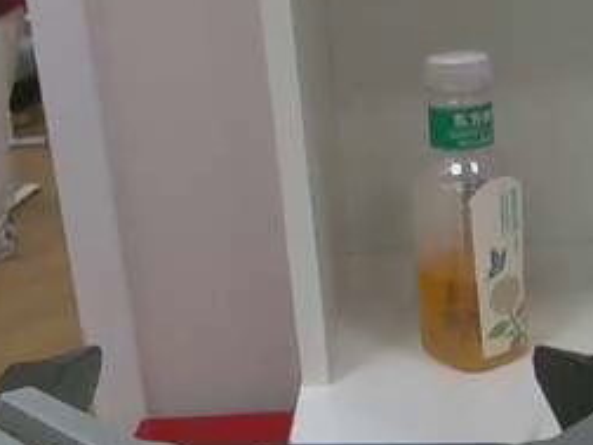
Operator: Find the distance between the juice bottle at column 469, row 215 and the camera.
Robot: 57.1 centimetres
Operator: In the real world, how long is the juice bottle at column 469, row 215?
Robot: 20.4 centimetres
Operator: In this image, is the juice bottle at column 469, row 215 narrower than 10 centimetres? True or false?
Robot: True
